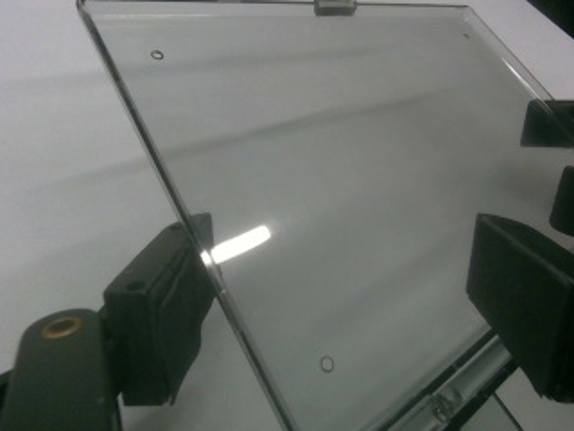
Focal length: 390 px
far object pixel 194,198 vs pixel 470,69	pixel 470,69
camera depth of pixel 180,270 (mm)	76
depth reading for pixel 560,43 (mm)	372
